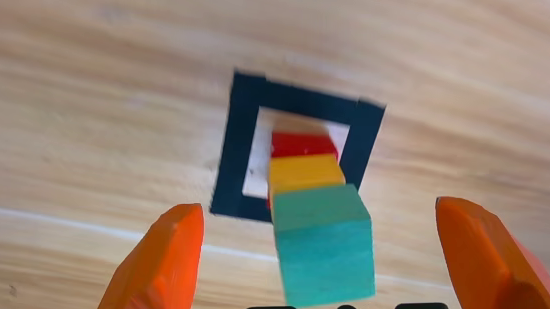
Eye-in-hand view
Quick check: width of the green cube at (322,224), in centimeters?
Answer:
About 3.9 cm, judging by the image.
